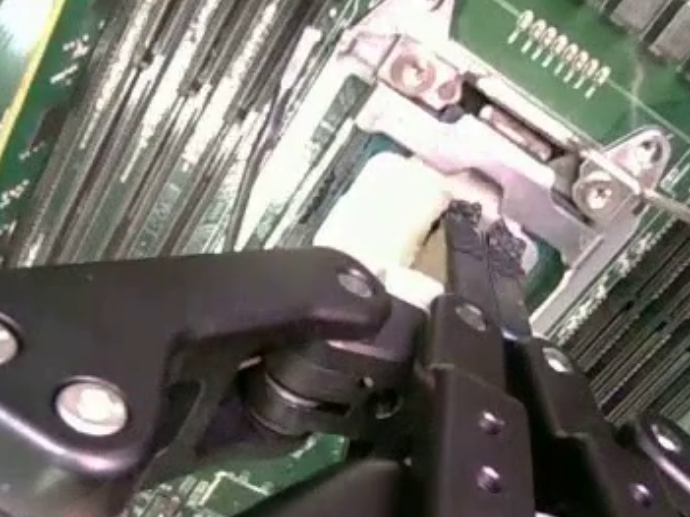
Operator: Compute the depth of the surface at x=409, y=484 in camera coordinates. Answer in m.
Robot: 0.08 m.
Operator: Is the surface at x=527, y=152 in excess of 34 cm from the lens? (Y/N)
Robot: N.
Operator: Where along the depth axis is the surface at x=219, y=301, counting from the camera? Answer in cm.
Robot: 9 cm.
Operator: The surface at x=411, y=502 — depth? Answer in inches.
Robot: 3 in.
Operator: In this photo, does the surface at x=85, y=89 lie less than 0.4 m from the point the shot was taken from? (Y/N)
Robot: Y.
